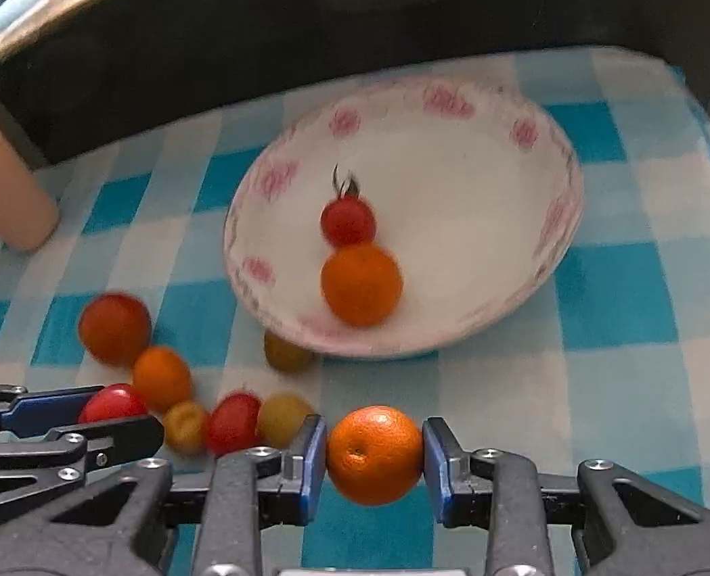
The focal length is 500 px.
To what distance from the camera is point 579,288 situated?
22.4 centimetres

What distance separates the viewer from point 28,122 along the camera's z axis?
40.0 centimetres

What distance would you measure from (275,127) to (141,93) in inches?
5.08

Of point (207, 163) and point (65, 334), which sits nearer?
point (65, 334)

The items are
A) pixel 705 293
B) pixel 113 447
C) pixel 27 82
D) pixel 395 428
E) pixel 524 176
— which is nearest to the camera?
pixel 395 428

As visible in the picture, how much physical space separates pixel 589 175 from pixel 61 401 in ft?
0.948

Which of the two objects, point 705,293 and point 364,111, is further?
point 364,111

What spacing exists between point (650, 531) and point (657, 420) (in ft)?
0.489

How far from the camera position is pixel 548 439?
7.56 inches

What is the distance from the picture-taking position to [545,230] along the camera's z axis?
0.733 ft

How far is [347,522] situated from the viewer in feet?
0.648

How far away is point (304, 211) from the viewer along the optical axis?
28.8 cm

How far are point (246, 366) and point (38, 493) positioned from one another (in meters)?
0.155

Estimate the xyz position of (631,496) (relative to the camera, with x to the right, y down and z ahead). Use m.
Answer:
(0.049, 0.037, 0.074)

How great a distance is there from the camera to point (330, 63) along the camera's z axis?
0.345 m

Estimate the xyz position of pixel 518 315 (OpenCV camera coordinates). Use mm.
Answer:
(76, 12, 227)

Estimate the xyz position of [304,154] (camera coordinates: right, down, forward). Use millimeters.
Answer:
(-31, -82, 301)

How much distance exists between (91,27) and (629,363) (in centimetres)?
41.4

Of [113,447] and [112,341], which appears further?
[112,341]

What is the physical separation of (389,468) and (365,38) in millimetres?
300

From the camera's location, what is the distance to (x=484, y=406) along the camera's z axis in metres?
0.209

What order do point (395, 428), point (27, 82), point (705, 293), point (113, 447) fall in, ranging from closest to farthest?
point (395, 428) < point (113, 447) < point (705, 293) < point (27, 82)

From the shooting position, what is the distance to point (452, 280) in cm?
23.9
